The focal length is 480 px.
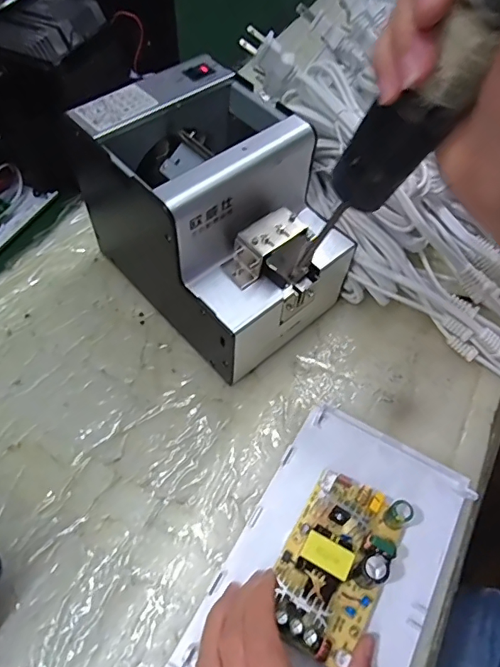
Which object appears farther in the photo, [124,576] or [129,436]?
[129,436]

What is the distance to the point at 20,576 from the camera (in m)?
0.296

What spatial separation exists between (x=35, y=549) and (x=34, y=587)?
2.2 centimetres

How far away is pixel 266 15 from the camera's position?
48.96 inches

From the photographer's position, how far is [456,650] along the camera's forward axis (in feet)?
1.461

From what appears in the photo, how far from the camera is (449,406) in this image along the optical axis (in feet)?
1.234

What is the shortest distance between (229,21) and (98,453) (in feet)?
4.256

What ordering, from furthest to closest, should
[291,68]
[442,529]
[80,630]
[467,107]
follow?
[291,68], [442,529], [80,630], [467,107]

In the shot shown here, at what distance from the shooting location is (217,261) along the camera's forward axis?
34.1 cm

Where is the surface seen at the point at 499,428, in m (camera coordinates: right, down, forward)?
(0.194, 0.073, 0.372)

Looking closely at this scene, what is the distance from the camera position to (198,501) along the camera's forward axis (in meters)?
0.326

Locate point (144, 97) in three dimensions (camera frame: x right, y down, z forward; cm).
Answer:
(-7.3, -16.3, 33.1)

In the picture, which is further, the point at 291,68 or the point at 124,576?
the point at 291,68

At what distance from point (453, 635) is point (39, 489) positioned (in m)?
0.404

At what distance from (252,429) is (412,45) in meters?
0.259

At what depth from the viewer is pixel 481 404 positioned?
14.94 inches

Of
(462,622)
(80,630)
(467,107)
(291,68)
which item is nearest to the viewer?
(467,107)

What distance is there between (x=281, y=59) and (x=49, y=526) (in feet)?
1.284

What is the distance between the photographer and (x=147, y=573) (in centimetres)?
30.0

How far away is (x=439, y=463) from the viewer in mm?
345

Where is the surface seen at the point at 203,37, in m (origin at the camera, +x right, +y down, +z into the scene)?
(-0.124, -0.797, 1.292)

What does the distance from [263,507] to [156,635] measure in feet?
0.319

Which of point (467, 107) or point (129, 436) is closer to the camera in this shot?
point (467, 107)
